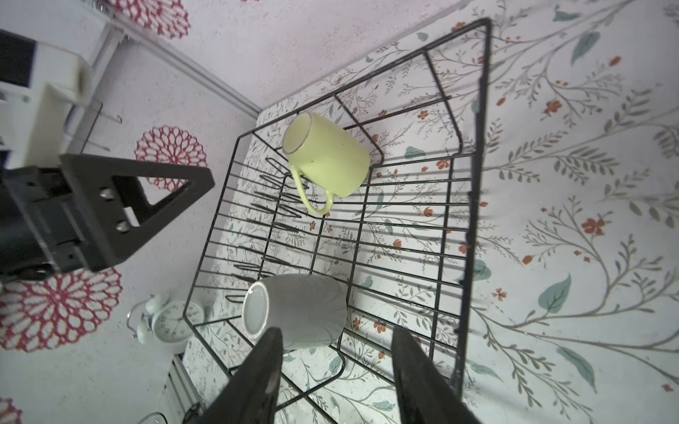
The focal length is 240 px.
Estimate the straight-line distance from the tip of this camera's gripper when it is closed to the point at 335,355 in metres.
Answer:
0.27

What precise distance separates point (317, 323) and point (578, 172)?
0.28 m

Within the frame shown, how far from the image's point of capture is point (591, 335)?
0.18 meters

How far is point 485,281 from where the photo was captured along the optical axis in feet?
0.76

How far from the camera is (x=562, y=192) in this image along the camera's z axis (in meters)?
0.21

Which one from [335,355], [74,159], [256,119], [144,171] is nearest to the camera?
[74,159]

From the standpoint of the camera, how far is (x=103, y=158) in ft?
0.49

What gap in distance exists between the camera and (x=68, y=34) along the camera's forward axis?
520 mm

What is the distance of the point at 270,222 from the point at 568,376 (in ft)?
1.60

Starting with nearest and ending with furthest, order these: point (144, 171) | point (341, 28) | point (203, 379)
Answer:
point (144, 171) < point (341, 28) < point (203, 379)

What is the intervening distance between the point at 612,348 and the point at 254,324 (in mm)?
296

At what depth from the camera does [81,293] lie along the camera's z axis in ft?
1.81

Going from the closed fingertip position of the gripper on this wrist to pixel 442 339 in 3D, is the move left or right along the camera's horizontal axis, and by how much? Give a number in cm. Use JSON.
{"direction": "right", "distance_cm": 10.8}

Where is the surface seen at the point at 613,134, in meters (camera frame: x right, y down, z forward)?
(0.233, -0.058, 0.199)

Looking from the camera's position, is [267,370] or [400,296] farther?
[400,296]

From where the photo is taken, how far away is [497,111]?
0.27 metres

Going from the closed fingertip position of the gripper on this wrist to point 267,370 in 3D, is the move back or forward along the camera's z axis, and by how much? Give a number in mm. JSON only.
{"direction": "back", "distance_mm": 18}

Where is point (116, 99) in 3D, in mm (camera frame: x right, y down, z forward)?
(-542, -248, 582)

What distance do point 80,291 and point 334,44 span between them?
781 mm

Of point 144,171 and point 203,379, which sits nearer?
point 144,171

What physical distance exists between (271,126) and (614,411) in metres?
0.72

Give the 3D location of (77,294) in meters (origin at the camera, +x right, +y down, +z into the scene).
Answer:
(-0.598, 0.187, 0.548)

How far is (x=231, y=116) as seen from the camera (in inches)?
30.81

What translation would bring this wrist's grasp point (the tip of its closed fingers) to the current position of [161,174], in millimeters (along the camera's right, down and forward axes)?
(-126, -73, 74)

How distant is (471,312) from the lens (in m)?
0.23

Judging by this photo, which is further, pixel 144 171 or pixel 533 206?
pixel 533 206

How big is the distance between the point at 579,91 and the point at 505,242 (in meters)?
0.15
